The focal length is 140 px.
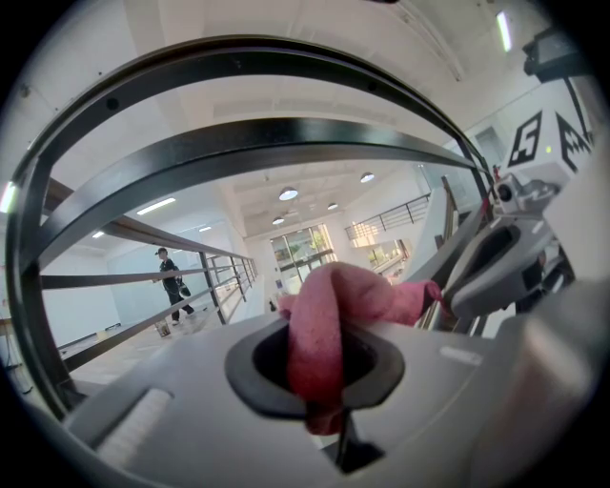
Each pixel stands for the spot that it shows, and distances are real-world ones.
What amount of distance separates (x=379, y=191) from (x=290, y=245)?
5001 millimetres

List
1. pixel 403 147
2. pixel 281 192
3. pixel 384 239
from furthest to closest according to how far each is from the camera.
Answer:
pixel 384 239
pixel 281 192
pixel 403 147

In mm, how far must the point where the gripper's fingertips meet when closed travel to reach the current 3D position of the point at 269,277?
7239

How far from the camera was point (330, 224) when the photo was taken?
756.8cm

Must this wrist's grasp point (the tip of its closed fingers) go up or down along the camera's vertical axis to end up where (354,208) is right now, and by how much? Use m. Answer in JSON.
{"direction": "up", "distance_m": 1.602}

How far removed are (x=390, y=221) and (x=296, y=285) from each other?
5.33 metres

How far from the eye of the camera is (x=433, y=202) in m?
2.91

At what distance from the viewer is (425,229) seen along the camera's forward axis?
255.6cm

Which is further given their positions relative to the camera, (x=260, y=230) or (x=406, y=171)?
(x=260, y=230)

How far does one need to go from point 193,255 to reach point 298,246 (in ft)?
16.14

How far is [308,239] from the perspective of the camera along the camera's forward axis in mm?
7686

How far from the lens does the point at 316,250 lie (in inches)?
300.51

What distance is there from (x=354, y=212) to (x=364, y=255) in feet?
7.74

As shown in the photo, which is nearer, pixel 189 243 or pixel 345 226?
pixel 189 243

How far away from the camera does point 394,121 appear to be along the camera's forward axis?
2879 mm

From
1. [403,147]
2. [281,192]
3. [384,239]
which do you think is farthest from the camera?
[384,239]

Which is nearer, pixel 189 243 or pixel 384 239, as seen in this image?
pixel 189 243

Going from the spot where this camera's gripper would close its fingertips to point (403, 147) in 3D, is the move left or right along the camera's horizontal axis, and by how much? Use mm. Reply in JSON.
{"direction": "right", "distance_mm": 113}

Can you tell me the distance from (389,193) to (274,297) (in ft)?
22.90

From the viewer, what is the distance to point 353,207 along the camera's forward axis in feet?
23.23

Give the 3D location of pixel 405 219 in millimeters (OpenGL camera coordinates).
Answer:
(3729, 720, -4814)

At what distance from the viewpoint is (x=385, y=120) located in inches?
112.79

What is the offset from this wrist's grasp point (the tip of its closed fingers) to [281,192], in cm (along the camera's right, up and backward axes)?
(-66.0, 124.5, -342.6)

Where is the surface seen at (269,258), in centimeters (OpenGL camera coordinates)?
(-191.2, -101.6, -705.3)

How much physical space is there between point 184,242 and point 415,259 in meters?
3.29

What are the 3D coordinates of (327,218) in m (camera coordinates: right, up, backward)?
(1.087, 1.076, -7.639)

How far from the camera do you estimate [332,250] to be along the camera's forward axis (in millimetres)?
7609
